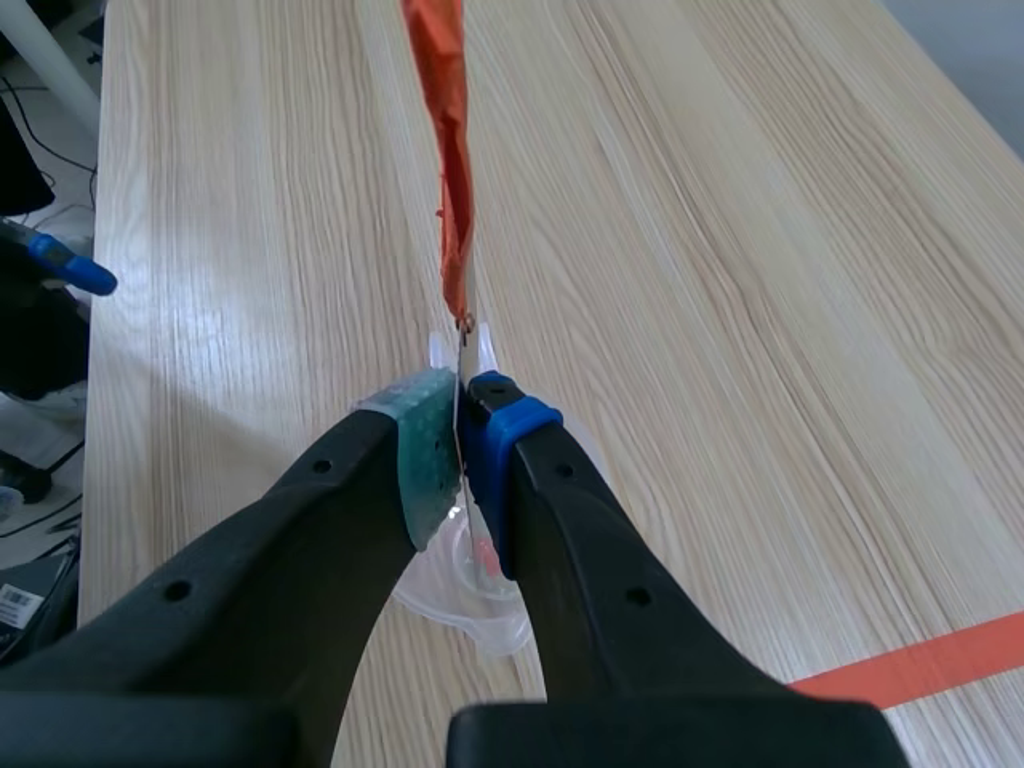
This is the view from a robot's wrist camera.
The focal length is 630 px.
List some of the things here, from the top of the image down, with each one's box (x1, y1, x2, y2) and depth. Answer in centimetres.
1. clear plastic cup: [394, 323, 605, 656]; 30.5 cm
2. red tape strip: [790, 613, 1024, 709]; 27.8 cm

